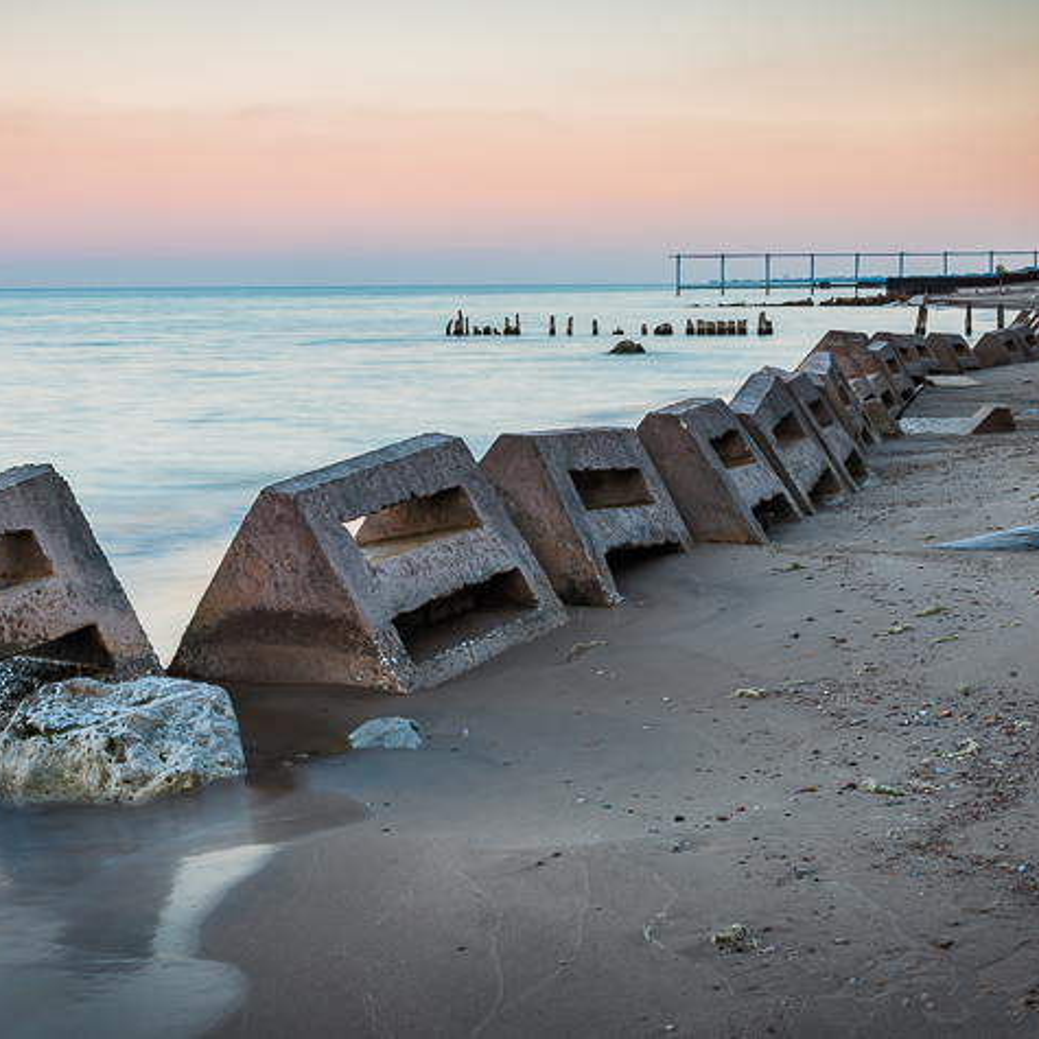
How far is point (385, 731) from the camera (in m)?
4.664
